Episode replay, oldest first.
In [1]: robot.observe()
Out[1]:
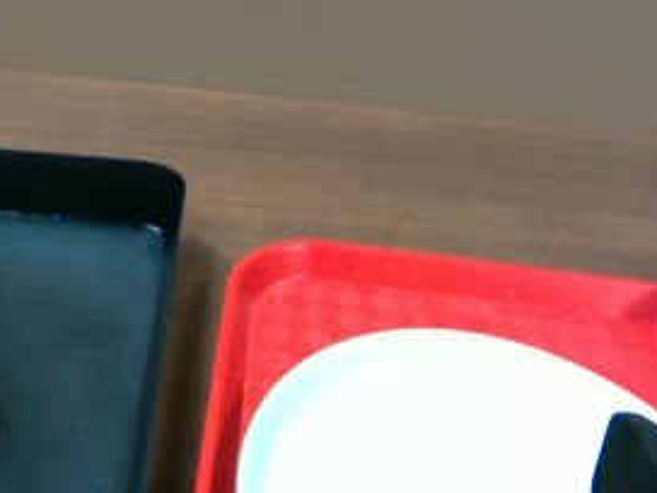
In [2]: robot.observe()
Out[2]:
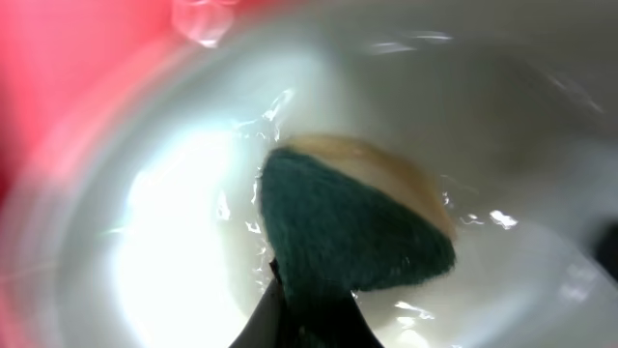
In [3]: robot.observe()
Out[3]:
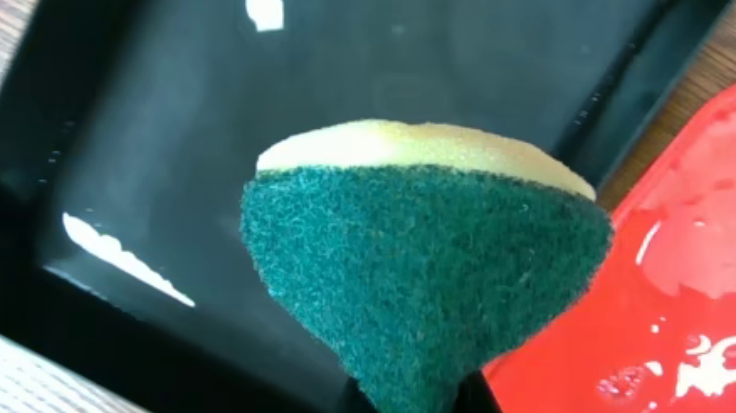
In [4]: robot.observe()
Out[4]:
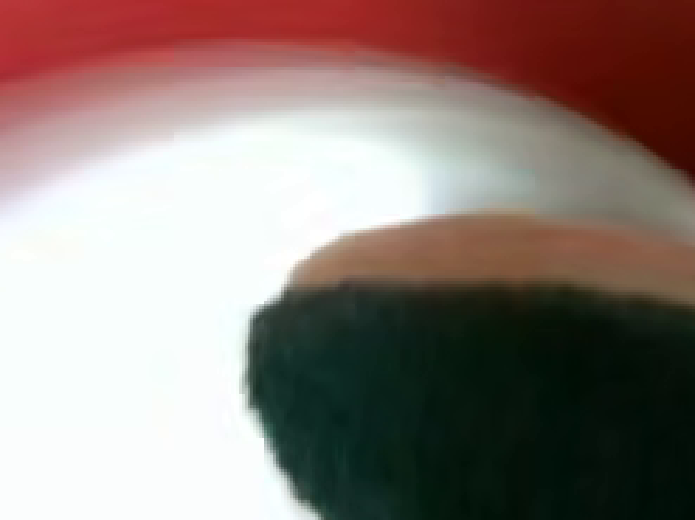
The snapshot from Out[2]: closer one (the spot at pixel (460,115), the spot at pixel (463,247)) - The spot at pixel (460,115)
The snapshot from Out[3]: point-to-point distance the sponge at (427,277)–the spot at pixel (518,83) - 16 cm
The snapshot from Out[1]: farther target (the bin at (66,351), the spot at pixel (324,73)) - The spot at pixel (324,73)
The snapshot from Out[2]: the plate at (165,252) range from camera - 9 cm
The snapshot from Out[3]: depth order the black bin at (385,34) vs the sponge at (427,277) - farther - The black bin
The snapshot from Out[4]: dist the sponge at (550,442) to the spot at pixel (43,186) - 9 cm
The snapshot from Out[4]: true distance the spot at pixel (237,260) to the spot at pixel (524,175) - 5 cm
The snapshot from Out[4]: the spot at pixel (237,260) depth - 15 cm
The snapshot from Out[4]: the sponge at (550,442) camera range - 7 cm
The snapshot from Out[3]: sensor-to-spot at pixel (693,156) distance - 21 cm
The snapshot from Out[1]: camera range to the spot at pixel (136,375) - 33 cm
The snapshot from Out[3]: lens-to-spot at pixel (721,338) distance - 23 cm
